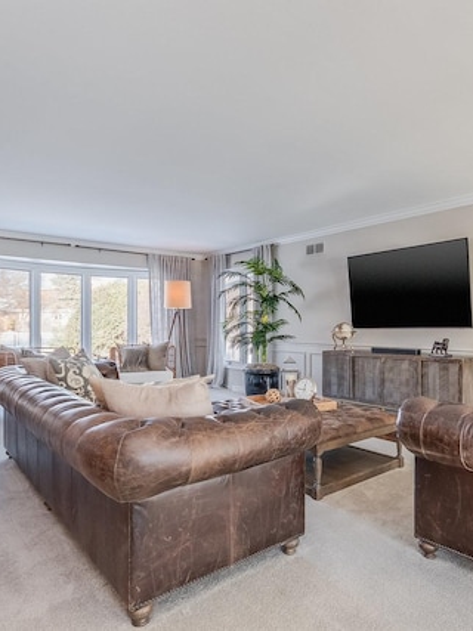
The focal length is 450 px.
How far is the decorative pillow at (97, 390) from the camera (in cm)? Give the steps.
Opposite edges: (87, 364), (105, 408)
Physical size ≈ 22.9 cm
Apparent size = sqrt((105 - 87)^2 + (408 - 364)^2) = 48 px
Depth = focal length * physical size / apparent size = 450 * 22.9 / 48 = 214.7 cm
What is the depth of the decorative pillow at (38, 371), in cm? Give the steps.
Opposite edges: (20, 361), (55, 373)
Physical size ≈ 29.9 cm
Apparent size = sqrt((55 - 20)^2 + (373 - 361)^2) = 37 px
Depth = focal length * physical size / apparent size = 450 * 29.9 / 37 = 363.6 cm
